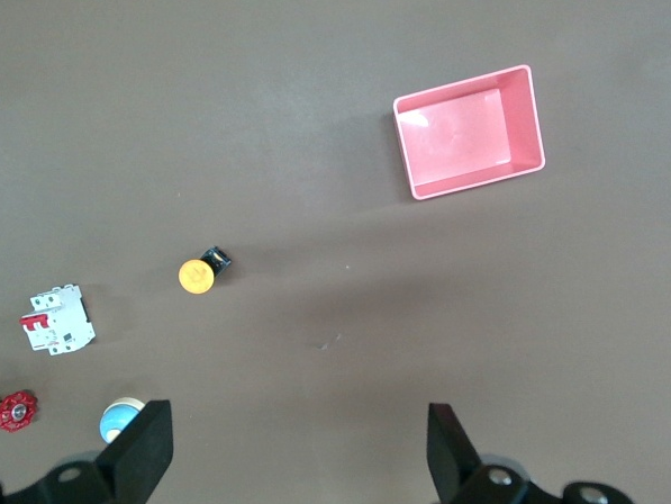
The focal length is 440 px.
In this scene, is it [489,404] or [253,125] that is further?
[489,404]

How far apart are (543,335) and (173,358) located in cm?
49.4

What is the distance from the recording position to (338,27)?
504 millimetres

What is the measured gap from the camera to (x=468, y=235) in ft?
1.798

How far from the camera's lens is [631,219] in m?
0.542

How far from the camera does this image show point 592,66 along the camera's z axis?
0.509m

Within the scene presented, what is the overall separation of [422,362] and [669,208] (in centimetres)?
36.4

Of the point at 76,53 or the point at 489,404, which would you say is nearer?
the point at 76,53

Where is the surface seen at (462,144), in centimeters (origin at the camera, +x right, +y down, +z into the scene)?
(15.3, -12.9, 52.5)

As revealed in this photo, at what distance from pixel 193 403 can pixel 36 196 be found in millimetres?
337

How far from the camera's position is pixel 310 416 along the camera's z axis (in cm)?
59.7

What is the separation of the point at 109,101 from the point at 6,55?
0.425ft

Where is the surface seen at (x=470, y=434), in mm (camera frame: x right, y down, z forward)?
(187, 254, 599)

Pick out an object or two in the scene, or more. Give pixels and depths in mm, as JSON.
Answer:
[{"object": "yellow button", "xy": [198, 272], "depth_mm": 480}, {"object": "pink-red box", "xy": [468, 132], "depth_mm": 522}]

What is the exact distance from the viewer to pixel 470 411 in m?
0.593

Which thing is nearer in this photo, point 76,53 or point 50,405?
point 76,53

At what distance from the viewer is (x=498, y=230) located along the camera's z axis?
0.547 m

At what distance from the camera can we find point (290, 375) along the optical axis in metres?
0.586
